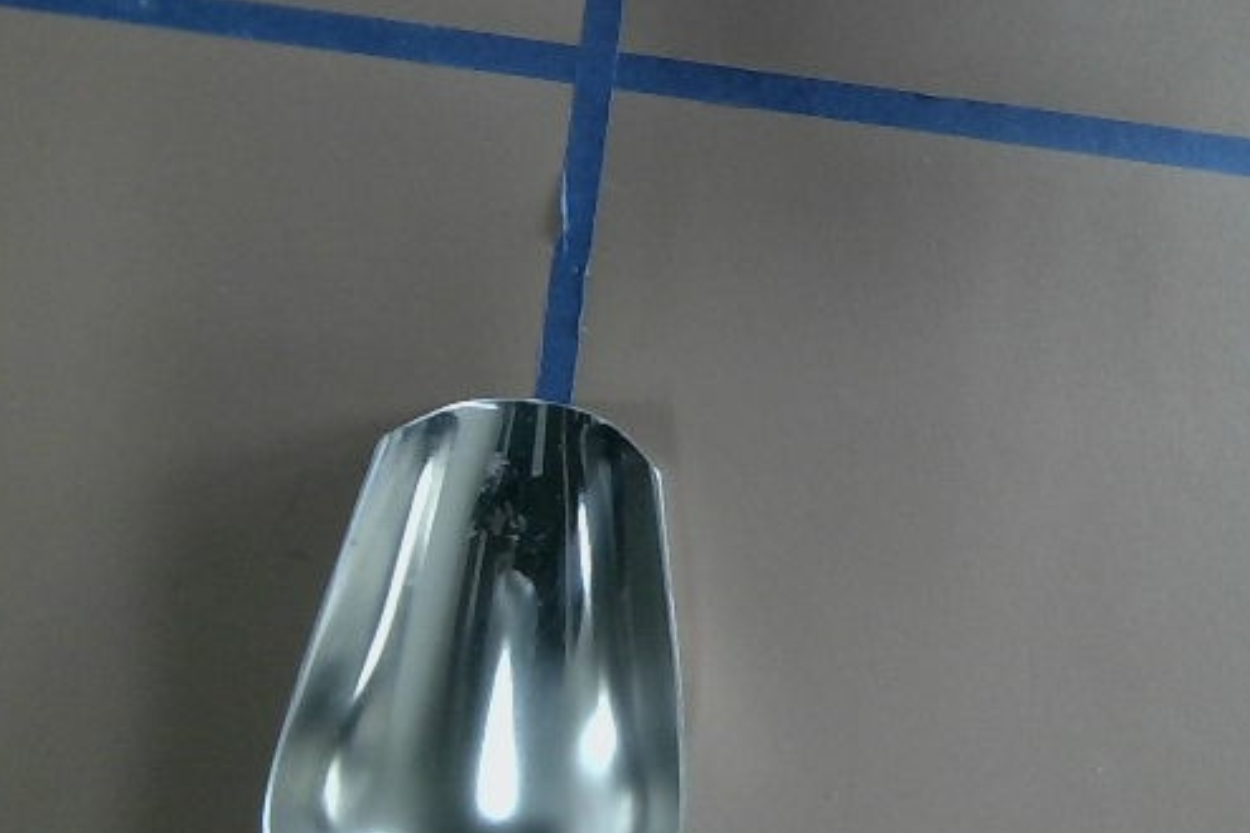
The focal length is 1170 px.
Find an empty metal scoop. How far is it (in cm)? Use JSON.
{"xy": [483, 728], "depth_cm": 28.8}
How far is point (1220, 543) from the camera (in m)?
0.321
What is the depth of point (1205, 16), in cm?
31.6
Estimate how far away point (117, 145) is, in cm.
30.5
